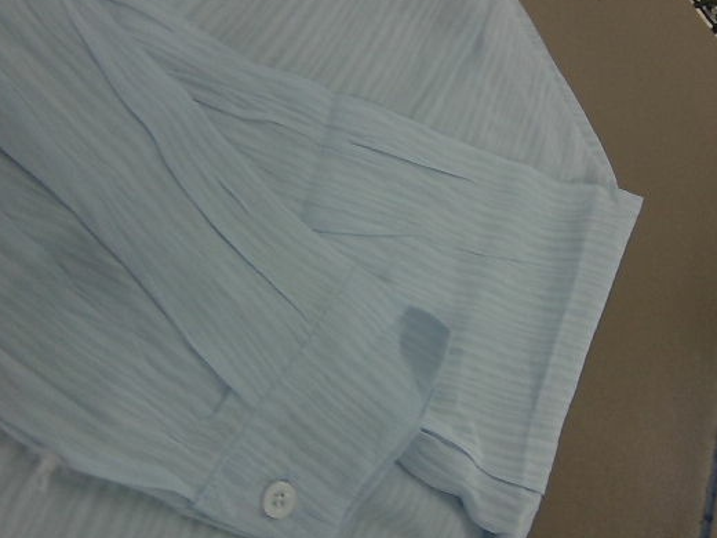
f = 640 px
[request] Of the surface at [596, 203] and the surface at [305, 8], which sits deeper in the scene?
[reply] The surface at [596, 203].
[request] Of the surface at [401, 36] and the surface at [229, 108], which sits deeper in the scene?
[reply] The surface at [401, 36].
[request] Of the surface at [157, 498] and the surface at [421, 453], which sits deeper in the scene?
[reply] The surface at [421, 453].
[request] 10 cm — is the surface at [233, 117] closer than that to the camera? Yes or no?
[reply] No.
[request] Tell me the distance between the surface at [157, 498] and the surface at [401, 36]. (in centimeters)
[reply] 21 cm.
